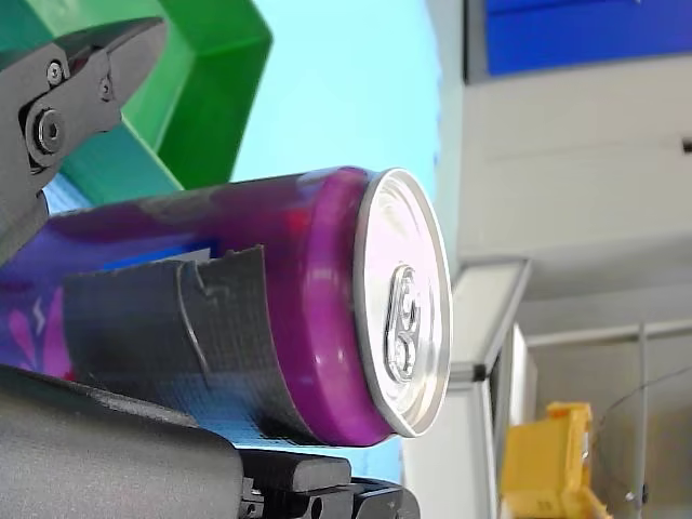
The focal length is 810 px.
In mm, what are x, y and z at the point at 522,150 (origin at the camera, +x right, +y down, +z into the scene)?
(571, -203, 2118)

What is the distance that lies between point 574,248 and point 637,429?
509mm

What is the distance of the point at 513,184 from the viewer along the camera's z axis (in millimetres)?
2074

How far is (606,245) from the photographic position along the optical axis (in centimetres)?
187.8

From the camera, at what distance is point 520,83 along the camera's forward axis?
2242 mm

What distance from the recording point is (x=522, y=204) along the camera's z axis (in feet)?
6.65

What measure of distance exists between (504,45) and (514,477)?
4.524 feet

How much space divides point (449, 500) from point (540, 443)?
0.23 meters

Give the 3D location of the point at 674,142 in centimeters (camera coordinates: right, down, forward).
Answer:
(97.2, -22.4, 190.6)

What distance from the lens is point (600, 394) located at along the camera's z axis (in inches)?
70.54

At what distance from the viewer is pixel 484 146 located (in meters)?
2.18

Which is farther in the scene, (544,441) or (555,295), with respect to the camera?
(555,295)

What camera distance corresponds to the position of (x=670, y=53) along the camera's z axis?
6.736 ft

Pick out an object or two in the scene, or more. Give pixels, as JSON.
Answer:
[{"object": "purple can", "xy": [269, 302]}]

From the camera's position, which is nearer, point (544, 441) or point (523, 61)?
point (544, 441)

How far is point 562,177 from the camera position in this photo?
2.01 m

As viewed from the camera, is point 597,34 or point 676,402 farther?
point 597,34

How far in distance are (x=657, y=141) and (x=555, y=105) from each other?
344 mm
